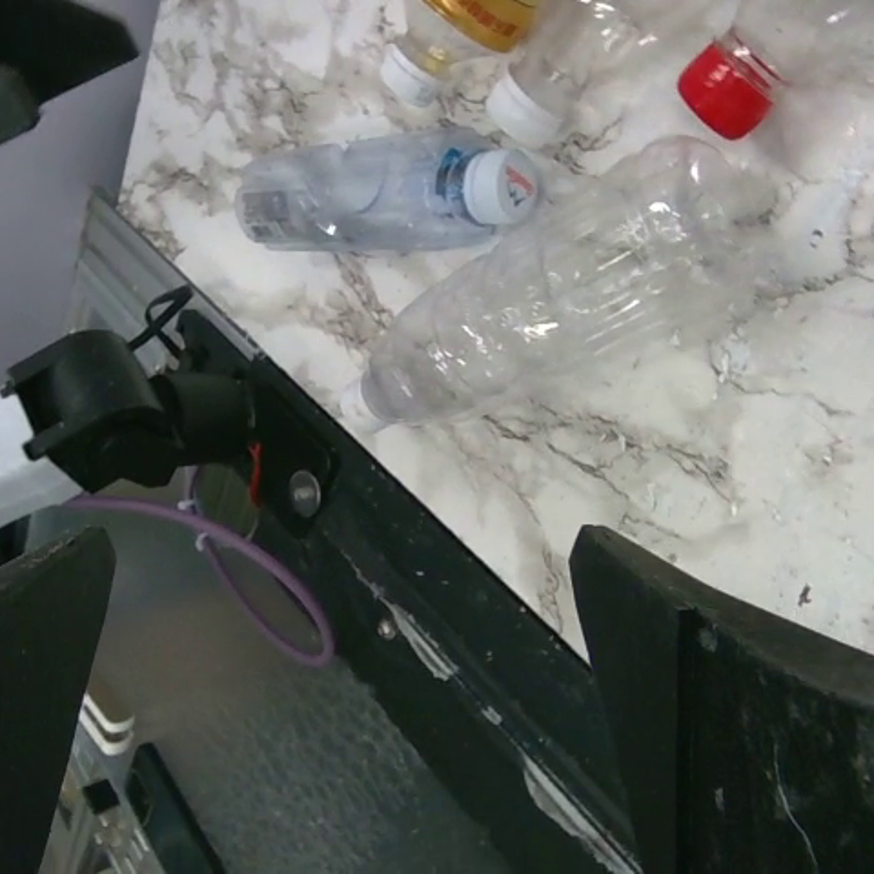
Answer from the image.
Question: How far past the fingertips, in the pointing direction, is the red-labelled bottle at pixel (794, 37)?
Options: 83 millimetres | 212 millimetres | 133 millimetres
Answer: 212 millimetres

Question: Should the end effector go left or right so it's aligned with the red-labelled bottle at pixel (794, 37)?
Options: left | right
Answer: right

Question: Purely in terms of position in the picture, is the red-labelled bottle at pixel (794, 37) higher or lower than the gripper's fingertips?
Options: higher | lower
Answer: higher

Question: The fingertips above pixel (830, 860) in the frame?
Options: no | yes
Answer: yes

